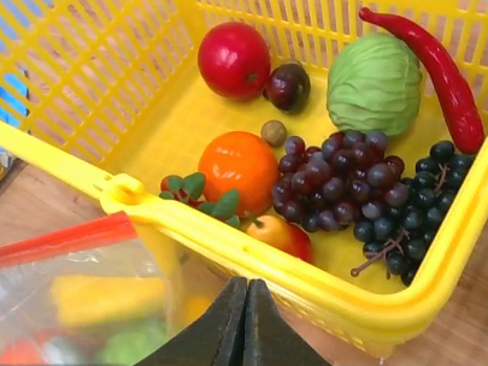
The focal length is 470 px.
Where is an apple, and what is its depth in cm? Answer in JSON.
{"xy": [234, 60], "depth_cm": 49.1}
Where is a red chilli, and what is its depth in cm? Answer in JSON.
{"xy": [434, 58], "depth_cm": 40.5}
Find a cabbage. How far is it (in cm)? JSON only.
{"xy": [374, 84], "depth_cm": 39.3}
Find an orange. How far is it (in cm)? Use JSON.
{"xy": [240, 166], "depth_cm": 43.2}
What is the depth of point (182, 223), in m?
0.198
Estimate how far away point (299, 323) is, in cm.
41.6
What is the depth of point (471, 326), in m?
0.379
